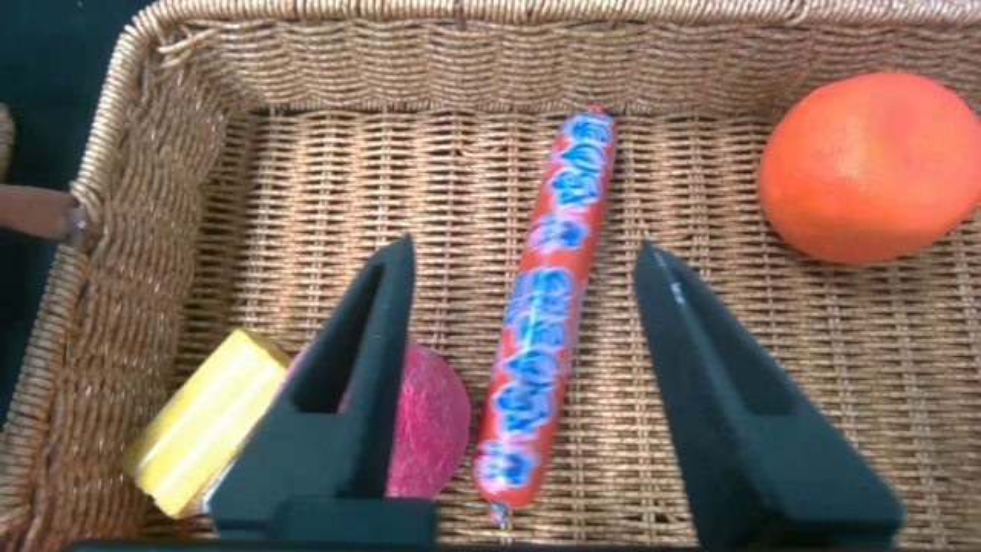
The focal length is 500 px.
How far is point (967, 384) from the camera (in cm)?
21.1
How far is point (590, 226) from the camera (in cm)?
21.1
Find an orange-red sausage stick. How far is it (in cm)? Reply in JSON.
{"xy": [547, 307], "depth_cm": 19.8}
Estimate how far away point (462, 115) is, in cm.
24.9
